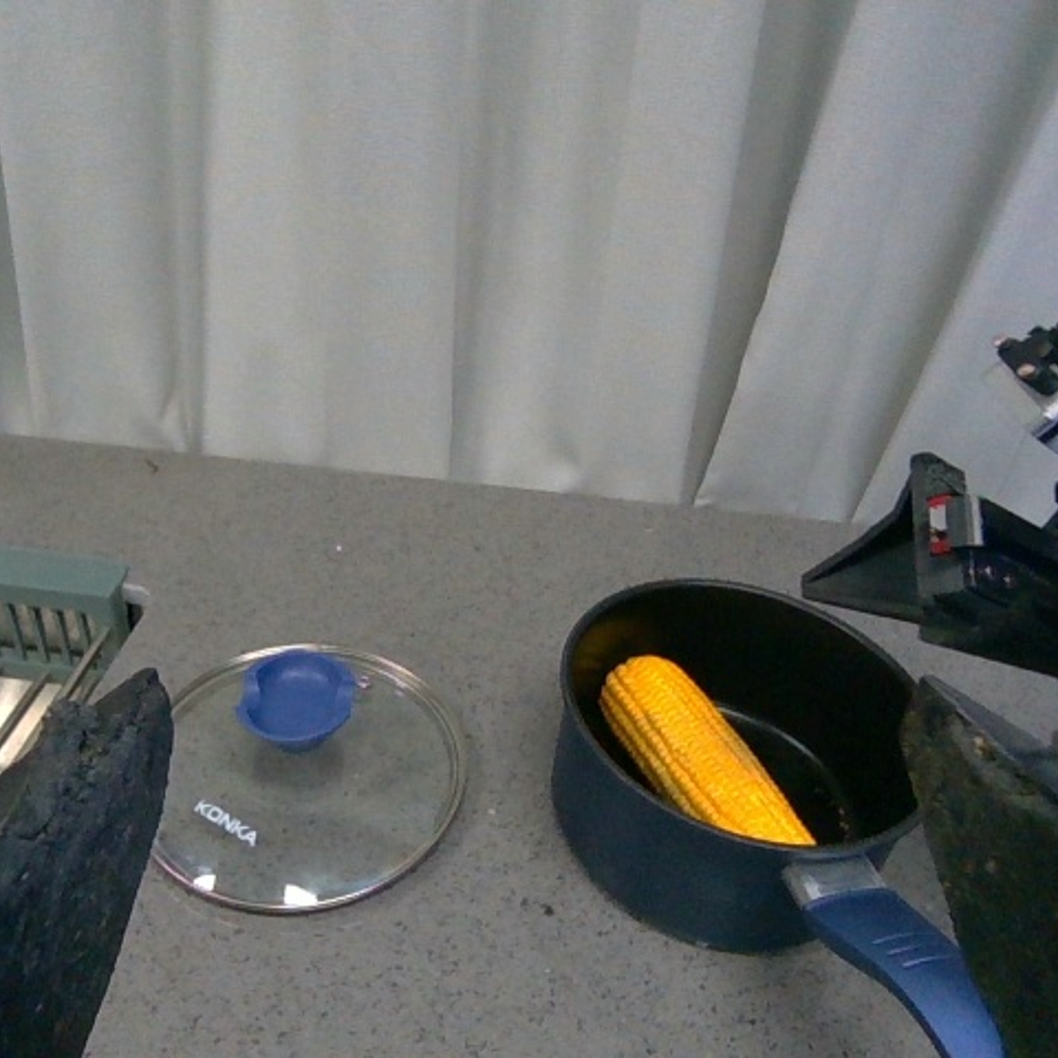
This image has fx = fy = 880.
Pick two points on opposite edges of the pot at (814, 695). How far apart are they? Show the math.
Physical size ≈ 15.6 cm
Opposite edges: (739, 950), (872, 645)
Size in the image = √((872 − 739)² + (950 − 645)²) = 333 px
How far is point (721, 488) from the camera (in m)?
0.696
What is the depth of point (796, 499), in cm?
70.1
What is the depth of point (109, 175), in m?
0.609
